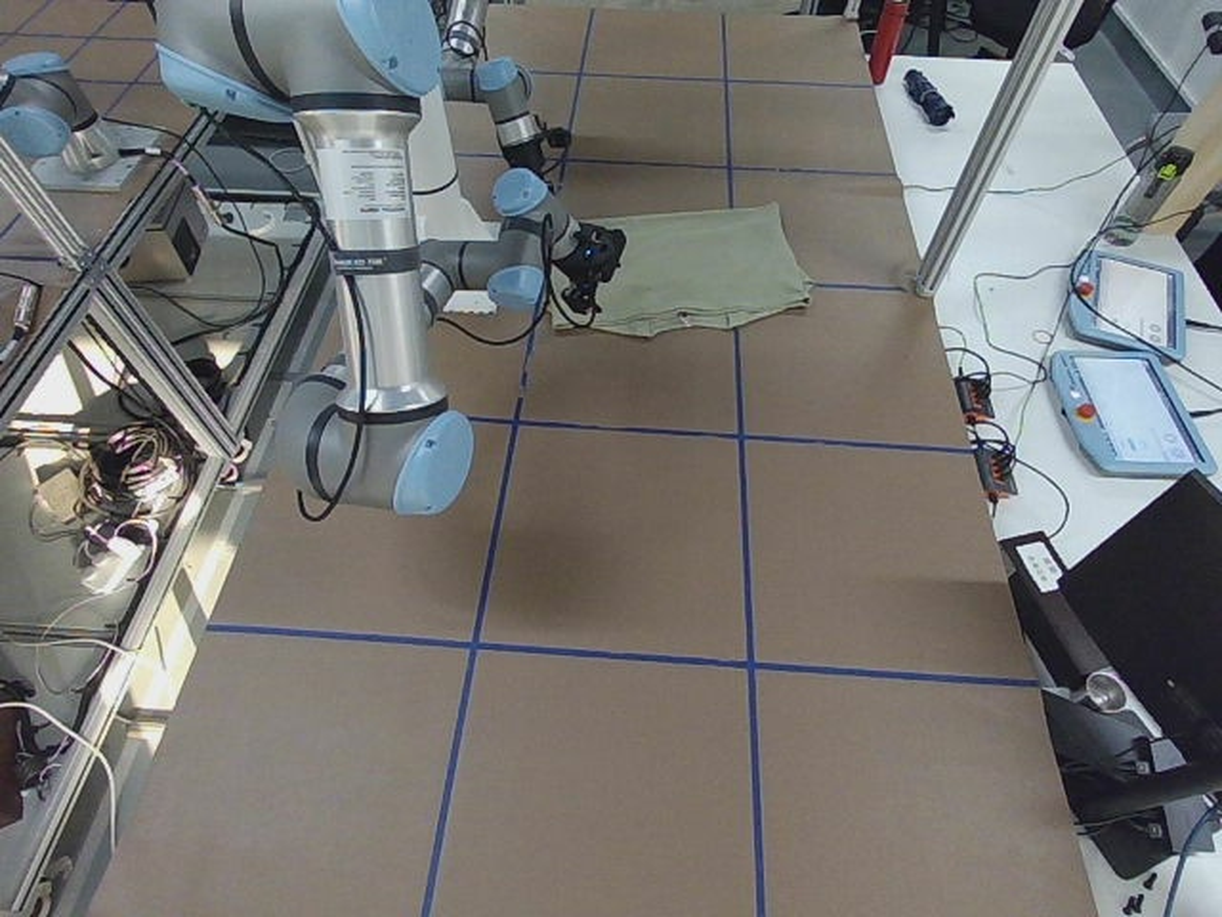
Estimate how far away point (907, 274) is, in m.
1.454
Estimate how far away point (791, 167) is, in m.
1.704
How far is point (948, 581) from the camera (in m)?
1.081
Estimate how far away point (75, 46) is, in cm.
206.3
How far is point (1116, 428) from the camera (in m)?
1.339
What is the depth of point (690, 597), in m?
1.062
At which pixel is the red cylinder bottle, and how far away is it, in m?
(888, 31), 1.992 m
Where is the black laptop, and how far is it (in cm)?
(1129, 629), 91.4 cm
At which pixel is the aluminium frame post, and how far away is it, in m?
(1041, 50), 1.032 m
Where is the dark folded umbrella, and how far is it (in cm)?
(925, 96), 202.1 cm
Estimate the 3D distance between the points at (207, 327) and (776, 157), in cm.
189.8
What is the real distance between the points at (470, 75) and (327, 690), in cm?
119.4
